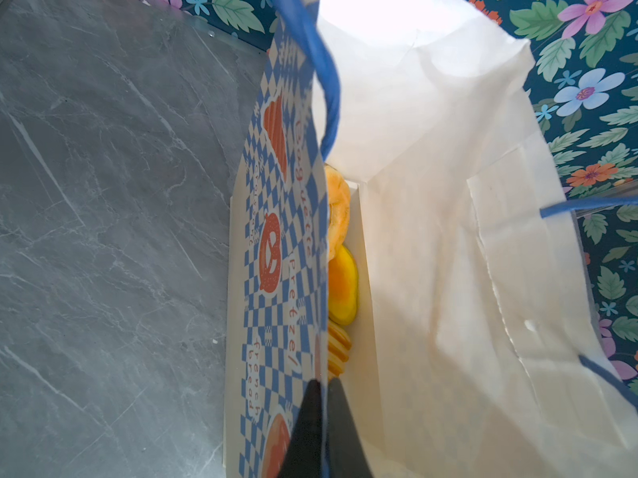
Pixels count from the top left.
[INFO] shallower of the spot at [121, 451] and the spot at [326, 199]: The spot at [326, 199]
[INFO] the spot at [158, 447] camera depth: 25.8 cm
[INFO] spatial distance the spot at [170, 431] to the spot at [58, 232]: 21.6 cm
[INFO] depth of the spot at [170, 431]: 26.4 cm
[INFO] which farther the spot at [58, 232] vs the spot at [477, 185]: The spot at [58, 232]
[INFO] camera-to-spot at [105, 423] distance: 25.0 cm
